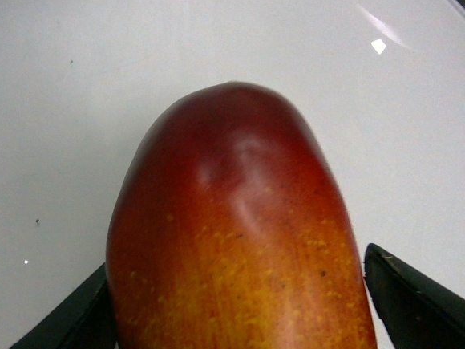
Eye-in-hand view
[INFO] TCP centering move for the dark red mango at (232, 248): Left by 6mm and up by 26mm.
